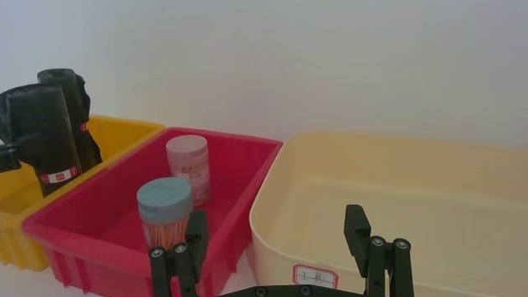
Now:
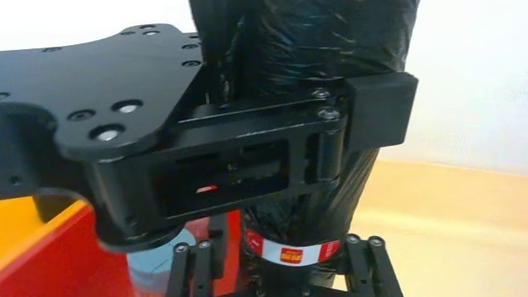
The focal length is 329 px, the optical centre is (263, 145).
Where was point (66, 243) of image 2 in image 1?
[88, 195]
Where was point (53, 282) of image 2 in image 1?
[79, 225]
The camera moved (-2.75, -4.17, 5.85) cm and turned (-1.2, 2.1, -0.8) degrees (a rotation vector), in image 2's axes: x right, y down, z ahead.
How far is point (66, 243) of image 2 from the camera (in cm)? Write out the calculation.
Match in image 1: (88, 195)
Lens distortion: small
Corrected for the turn = (88, 195) rotated by (1.2, -2.1, 0.8) degrees = (72, 186)
Parallax in y = 186 - 243 = -57 px
Pixels from centre = 186 - 145 = 41 px
Depth = (focal length × move down - pixels from centre × move ahead) / parallax = (329 × (-4.17) - 41 × 5.85) / (-57) = (-1371.93 - 239.85) / (-57) = -1611.78 / (-57) = 28.3 cm
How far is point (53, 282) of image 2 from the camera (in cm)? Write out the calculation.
Match in image 1: (79, 225)
Lens distortion: small
Corrected for the turn = (79, 225) rotated by (1.2, -2.1, 0.8) degrees = (63, 217)
Parallax in y = 217 - 282 = -65 px
Pixels from centre = 217 - 145 = 72 px
Depth = (focal length × move down - pixels from centre × move ahead) / parallax = (329 × (-4.17) - 72 × 5.85) / (-65) = (-1371.93 - 421.2) / (-65) = -1793.13 / (-65) = 27.6 cm
